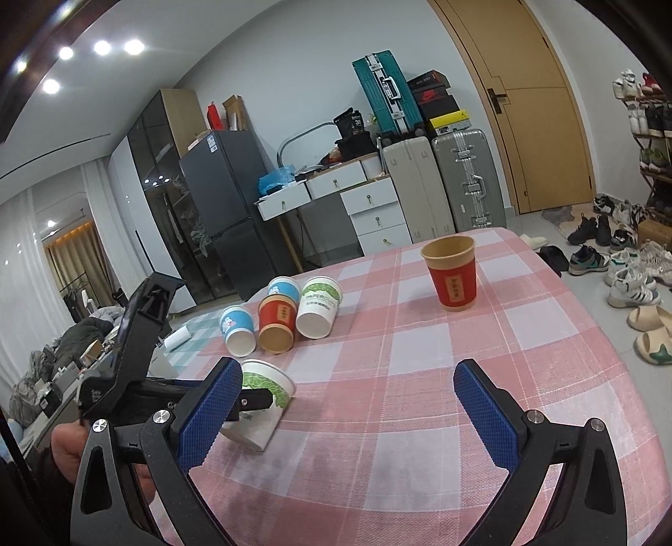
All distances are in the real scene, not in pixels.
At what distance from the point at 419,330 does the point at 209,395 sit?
28.2 centimetres

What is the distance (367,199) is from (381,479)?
5.260 ft

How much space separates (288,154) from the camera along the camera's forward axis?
1.949 meters

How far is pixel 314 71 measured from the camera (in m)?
1.593

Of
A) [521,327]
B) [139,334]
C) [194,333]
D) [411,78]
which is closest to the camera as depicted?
[139,334]

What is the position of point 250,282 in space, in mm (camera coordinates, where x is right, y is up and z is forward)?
(-831, 64, 2118)

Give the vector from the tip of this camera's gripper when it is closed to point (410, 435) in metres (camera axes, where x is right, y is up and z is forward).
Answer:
(0.055, -0.090, 0.065)

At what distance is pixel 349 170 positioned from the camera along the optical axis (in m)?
1.538

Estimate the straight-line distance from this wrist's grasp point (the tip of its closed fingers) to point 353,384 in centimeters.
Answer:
16.7

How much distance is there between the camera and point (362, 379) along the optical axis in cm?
28.2

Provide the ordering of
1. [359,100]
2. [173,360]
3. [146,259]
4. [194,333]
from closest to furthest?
1. [173,360]
2. [194,333]
3. [359,100]
4. [146,259]

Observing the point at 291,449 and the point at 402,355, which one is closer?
the point at 291,449

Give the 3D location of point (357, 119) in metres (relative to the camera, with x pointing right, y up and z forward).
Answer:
(0.071, 1.098, 1.408)

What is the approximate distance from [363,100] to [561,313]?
6.907 feet

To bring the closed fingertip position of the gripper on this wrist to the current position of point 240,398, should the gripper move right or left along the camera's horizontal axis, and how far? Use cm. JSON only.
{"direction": "left", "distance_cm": 8.9}

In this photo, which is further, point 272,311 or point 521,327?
point 272,311

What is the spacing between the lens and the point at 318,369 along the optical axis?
32.6 cm

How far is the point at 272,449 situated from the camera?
0.743ft

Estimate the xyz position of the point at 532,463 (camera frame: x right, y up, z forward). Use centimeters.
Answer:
(5.0, -4.7, 4.4)

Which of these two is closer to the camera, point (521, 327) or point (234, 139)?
point (521, 327)

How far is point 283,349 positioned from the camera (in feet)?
1.281

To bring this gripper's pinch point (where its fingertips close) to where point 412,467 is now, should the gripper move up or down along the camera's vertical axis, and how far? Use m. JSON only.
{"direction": "down", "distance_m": 0.105}

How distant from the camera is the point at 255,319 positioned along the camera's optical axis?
0.557m

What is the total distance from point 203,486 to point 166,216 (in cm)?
277.5

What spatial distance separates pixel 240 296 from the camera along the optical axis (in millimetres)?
2229

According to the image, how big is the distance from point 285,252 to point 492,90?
2270mm

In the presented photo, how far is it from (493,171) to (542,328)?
4.767 feet
